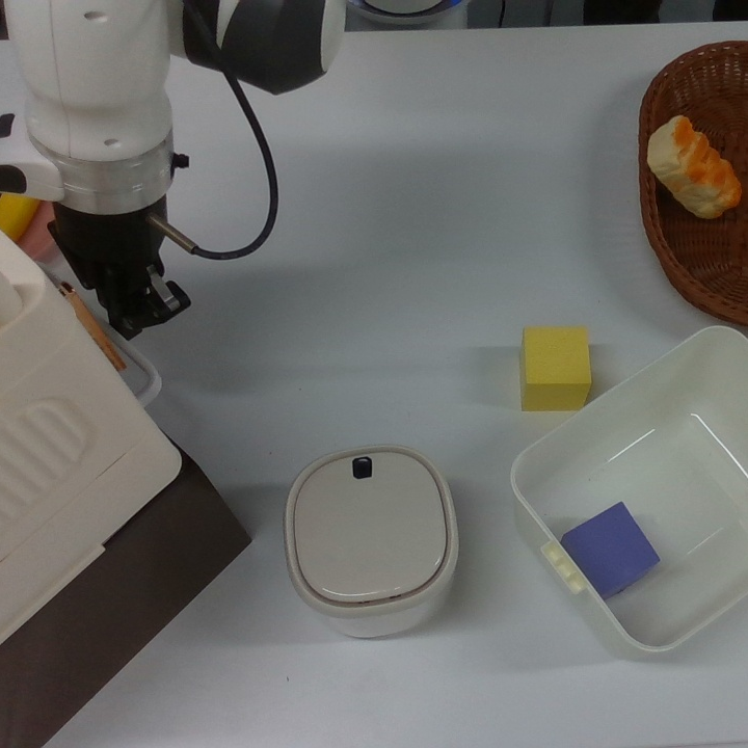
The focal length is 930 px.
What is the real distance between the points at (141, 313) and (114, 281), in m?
0.033
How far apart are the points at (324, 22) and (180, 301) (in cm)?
23.6
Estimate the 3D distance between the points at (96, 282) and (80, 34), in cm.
25.2
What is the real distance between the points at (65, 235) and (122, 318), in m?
0.117
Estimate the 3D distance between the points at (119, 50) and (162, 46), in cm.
3.2
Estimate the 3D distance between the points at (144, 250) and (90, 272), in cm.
7.4
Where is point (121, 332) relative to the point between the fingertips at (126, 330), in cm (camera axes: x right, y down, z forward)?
0.2, 0.2, -1.7
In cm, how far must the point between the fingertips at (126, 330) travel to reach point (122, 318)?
3.1
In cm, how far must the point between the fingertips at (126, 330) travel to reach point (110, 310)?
3.7
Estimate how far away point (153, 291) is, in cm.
68.1
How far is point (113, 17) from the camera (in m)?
0.490
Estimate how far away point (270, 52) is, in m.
0.572
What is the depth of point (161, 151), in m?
0.588
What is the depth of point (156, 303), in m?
0.687
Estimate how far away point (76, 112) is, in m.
0.531
